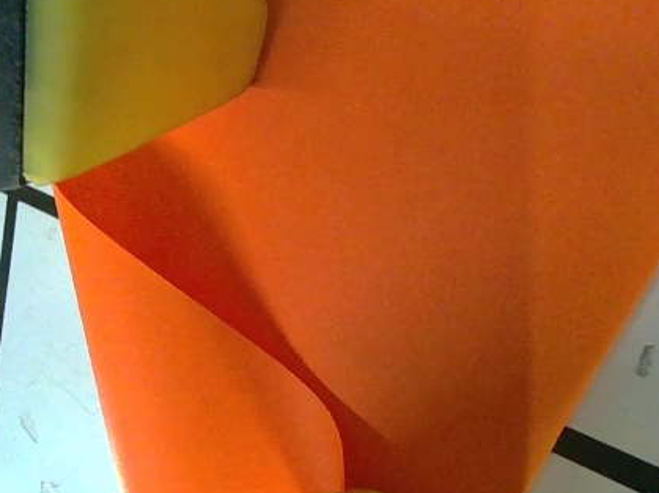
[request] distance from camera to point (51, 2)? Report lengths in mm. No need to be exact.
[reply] 65 millimeters
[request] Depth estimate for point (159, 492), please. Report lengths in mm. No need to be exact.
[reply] 109 millimeters
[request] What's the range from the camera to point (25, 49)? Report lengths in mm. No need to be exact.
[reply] 67 millimeters
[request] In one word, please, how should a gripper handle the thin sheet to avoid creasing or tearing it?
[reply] Gently
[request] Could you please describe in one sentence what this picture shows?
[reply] A large orange sheet with one side curling over lies above a white surface with black lines, with a smooth yellow object at the upper left.
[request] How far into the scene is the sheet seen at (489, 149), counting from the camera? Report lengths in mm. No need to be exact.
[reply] 80 millimeters
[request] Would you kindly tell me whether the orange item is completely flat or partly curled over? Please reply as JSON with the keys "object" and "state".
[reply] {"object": "orange item", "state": "partly curled over"}
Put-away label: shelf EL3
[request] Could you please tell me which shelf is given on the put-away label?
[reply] The label gives shelf EL3.
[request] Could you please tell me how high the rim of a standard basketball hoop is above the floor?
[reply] 10 feet (about 3.05 m)
